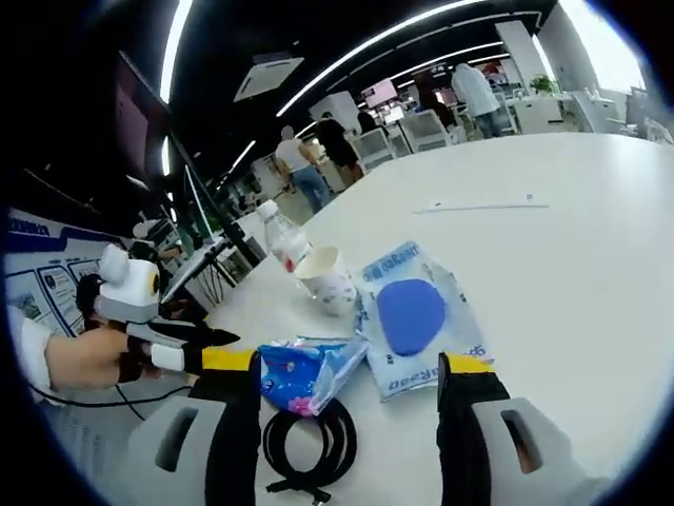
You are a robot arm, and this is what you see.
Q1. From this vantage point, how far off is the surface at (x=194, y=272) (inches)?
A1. Roughly 20.2 in from the viewpoint.

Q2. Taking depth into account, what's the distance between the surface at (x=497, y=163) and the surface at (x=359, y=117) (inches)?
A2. roughly 103.8 in

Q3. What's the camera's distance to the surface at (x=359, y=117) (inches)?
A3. Roughly 100.1 in.

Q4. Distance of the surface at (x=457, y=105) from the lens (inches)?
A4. Approximately 89.4 in.

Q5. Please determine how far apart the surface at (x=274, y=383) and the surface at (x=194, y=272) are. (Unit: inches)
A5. ~18.0 in

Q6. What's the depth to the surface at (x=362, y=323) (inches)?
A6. Roughly 10.7 in from the viewpoint.

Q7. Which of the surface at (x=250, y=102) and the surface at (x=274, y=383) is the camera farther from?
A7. The surface at (x=250, y=102), it's more distant.

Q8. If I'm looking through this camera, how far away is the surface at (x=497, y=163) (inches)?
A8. Close to 18.3 in.

